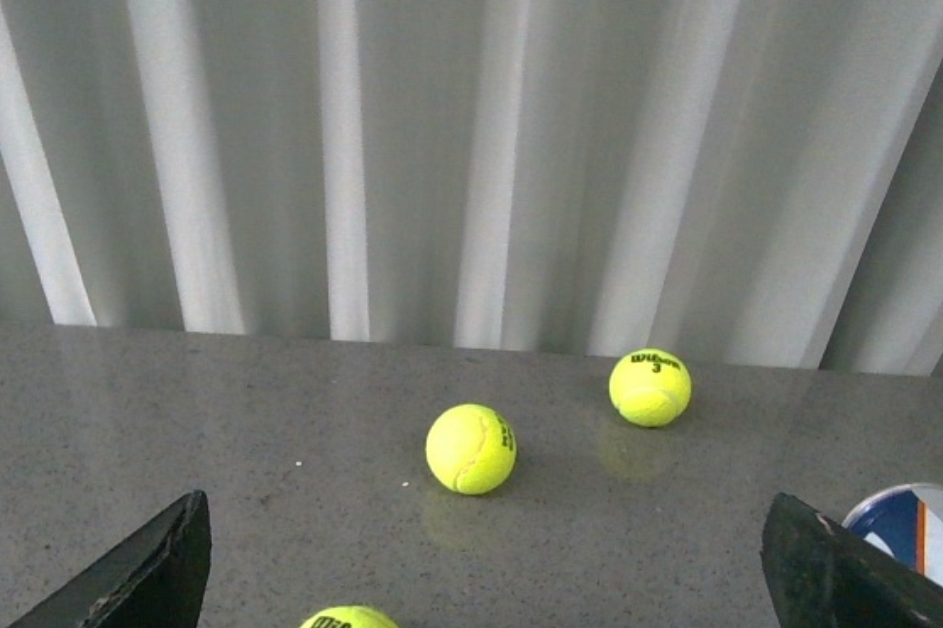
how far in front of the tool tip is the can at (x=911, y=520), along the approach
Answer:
16.9 cm
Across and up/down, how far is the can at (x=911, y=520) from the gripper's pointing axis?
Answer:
23.1 cm right; 15.3 cm down
